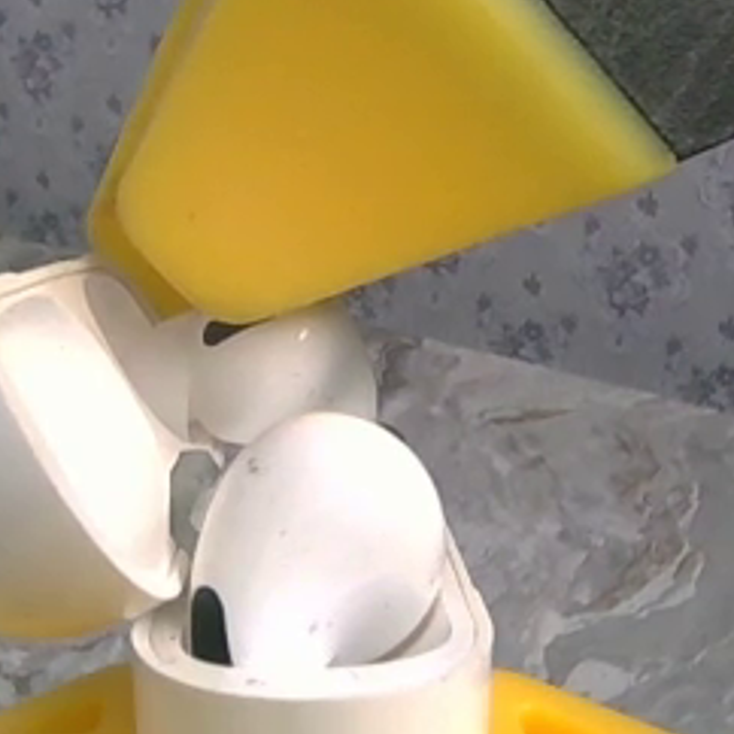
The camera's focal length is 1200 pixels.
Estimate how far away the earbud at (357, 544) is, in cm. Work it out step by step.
True size ~ 1.5 cm
Endpoints: (198, 544), (444, 544)
Apparent size = 444 - 198 = 246 px
Depth = focal length * true size / apparent size = 1200 * 1.5 / 246 = 7.3 cm
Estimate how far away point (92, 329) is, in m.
0.086
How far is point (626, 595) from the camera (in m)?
0.499
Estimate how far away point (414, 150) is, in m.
0.082
